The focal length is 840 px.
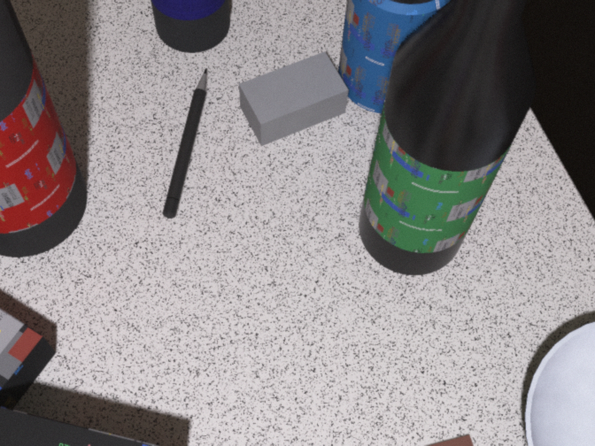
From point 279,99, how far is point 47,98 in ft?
0.58

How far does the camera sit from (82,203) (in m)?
0.60

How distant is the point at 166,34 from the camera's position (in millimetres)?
658

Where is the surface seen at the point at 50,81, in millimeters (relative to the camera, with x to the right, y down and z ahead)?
(-190, -109, 654)

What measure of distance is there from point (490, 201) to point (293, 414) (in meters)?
0.21

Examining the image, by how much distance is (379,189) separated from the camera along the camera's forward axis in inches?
20.54

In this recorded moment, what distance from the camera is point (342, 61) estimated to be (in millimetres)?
631

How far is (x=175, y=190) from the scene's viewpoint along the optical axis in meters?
0.61

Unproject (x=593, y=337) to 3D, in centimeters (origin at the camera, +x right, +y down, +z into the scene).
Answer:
(19.4, 7.5, 55.1)

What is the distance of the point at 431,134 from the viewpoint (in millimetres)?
432

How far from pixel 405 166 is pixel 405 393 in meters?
0.17

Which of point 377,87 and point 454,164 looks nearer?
point 454,164

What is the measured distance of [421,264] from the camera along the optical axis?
0.57 metres

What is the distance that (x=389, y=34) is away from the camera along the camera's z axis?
1.838 feet

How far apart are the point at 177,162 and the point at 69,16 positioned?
16.8 centimetres

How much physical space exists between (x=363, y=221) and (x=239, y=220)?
0.09 meters

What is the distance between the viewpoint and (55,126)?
520 millimetres

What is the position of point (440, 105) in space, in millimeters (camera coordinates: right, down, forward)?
(71, -58, 418)

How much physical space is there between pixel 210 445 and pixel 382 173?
0.20 meters
